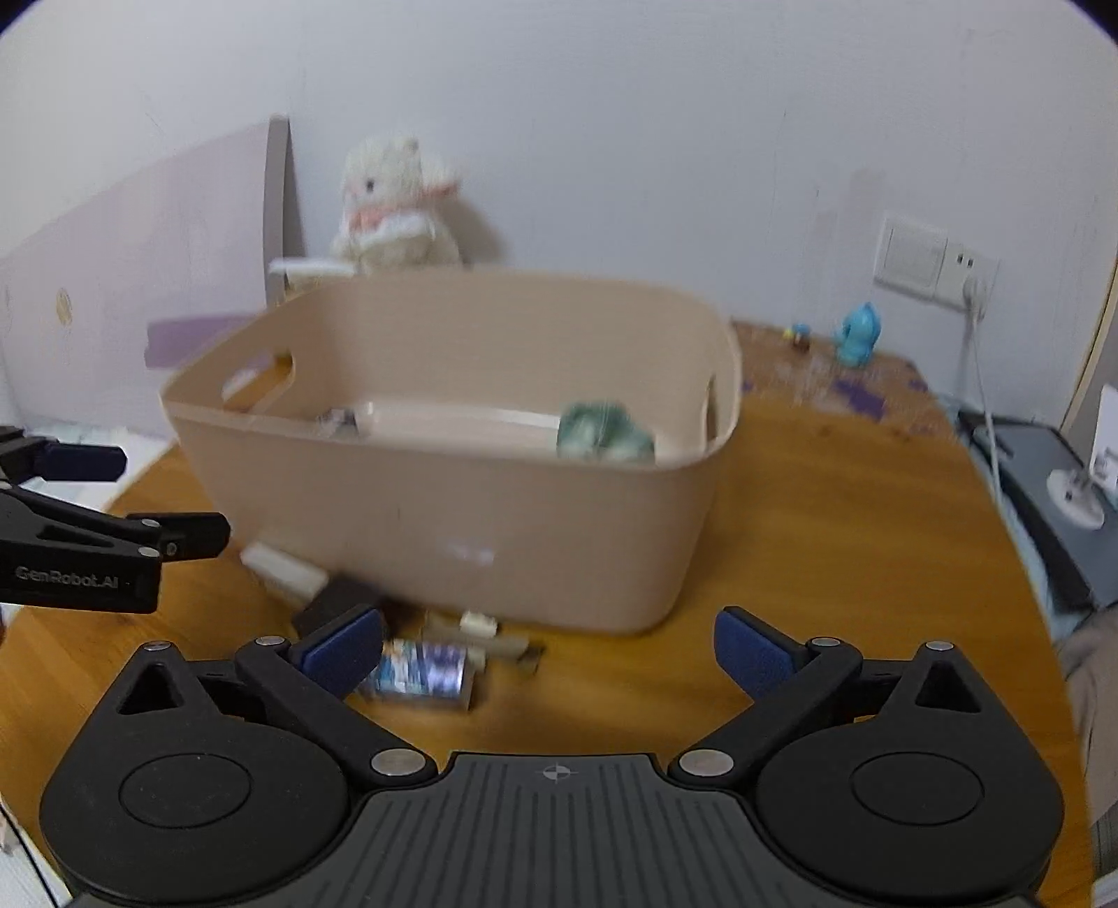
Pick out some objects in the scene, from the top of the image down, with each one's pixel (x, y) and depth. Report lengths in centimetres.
- white plush toy: [389, 221], 50.0 cm
- white wall socket: [919, 260], 46.6 cm
- white power plug: [975, 289], 44.8 cm
- blue toy figurine: [860, 330], 48.0 cm
- green cloth: [603, 430], 31.2 cm
- beige plastic storage bin: [396, 432], 38.8 cm

